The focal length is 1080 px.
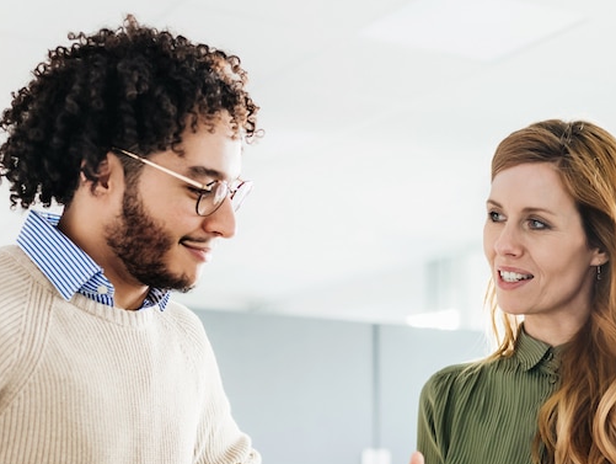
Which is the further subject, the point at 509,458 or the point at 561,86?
the point at 561,86

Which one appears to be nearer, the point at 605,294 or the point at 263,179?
the point at 605,294

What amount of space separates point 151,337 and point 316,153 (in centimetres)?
414

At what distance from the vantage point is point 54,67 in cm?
136

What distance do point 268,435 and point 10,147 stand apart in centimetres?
268

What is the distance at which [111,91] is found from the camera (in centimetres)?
131

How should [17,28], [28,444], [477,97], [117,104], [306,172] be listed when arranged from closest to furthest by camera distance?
[28,444] → [117,104] → [17,28] → [477,97] → [306,172]

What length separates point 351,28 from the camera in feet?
12.5

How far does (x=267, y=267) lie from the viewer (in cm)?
846

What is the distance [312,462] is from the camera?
3930mm

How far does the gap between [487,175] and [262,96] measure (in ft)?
5.34

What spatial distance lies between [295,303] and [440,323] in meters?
2.20

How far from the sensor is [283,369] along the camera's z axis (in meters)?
3.89

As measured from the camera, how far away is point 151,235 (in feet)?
4.09

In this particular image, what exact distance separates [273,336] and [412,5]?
4.07 ft

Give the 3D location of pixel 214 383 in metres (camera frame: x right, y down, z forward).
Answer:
(-0.12, 0.20, 1.39)

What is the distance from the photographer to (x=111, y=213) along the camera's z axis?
1259 millimetres

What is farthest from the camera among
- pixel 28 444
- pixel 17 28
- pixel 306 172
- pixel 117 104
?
pixel 306 172

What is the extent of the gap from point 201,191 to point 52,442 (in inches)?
14.1

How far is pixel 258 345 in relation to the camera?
3.87 m

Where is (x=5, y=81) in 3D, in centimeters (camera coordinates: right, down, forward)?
(-121, -60, 435)

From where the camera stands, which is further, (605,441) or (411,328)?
(411,328)

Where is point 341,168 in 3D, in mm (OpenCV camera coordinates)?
(170, -327, 5623)
